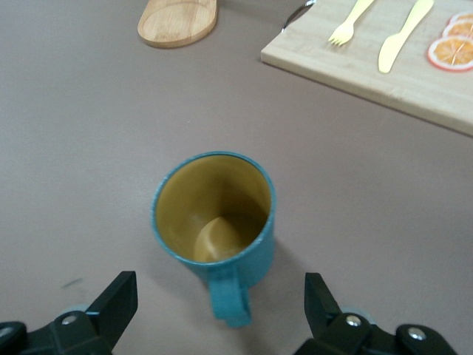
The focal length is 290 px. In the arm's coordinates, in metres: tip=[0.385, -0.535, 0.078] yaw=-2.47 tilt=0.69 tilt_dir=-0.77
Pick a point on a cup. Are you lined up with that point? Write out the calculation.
Cup: at (214, 206)
Where the gripper would land if lowered straight down: (221, 290)
Gap right in the picture: about -0.018 m
Gap up in the picture: about 0.088 m
Picture right, in the arm's axes = (cos(yaw), sin(yaw)) = (cos(-2.47), sin(-2.47)) = (-0.783, -0.622)
Picture up, in the arm's axes = (-sin(yaw), cos(yaw)) = (0.622, -0.783)
Move = gap right * picture right + gap up * picture up = -0.018 * (-0.783, -0.622) + 0.088 * (0.622, -0.783) = (0.069, -0.058) m
Target = tip + move = (0.385, -0.535) + (0.069, -0.058) = (0.454, -0.593) m
Length of the move = sqrt(0.069^2 + (-0.058)^2) = 0.090 m
Lined up (within 0.02 m)? 0.090 >= 0.02, so no
